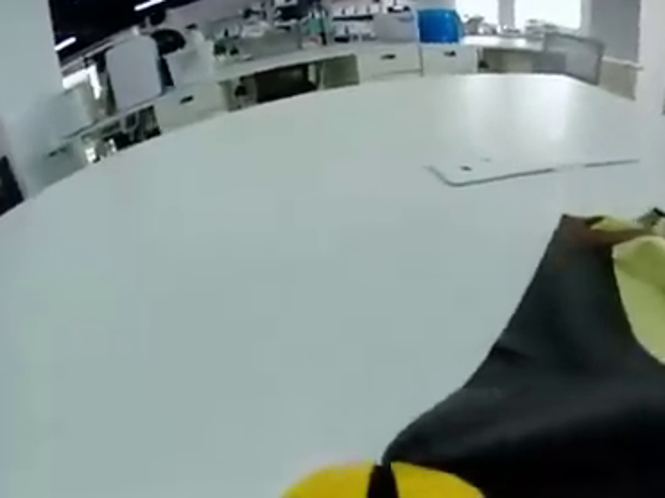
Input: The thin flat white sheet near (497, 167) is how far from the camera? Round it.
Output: about 37 centimetres
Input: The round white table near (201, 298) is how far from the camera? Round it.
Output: about 26 centimetres
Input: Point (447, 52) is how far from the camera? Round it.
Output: about 209 centimetres
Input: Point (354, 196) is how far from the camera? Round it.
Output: about 35 centimetres
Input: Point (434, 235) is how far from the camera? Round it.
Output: about 28 centimetres
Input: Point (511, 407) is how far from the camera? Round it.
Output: about 13 centimetres
